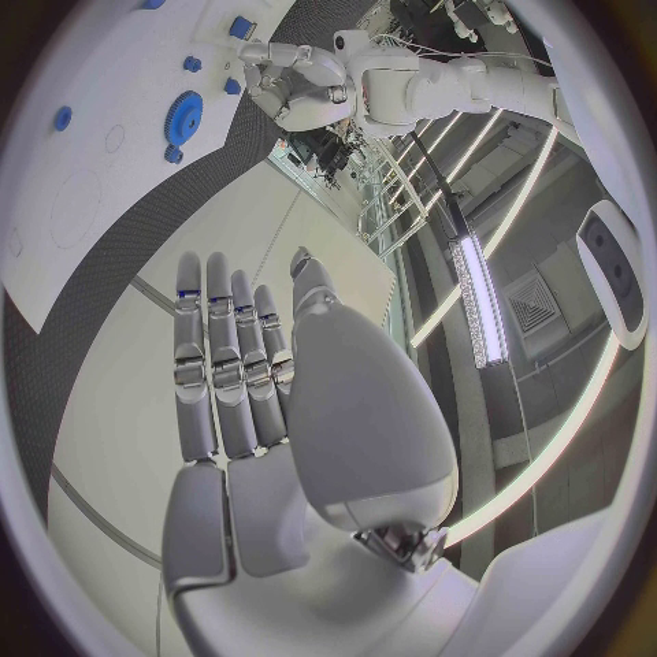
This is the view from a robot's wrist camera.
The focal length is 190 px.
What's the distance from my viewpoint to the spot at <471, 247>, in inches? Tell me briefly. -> The spot at <471, 247> appears at a camera distance of 19.9 in.
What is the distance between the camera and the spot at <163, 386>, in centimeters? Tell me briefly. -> The distance from the camera to the spot at <163, 386> is 74.5 cm.
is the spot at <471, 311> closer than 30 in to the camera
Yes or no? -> yes
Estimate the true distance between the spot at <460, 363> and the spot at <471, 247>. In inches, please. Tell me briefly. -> The distance from the spot at <460, 363> to the spot at <471, 247> is 68.6 in.
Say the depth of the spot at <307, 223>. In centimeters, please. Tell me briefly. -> The estimated depth of the spot at <307, 223> from the camera is 118.3 cm.
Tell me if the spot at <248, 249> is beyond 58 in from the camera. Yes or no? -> no
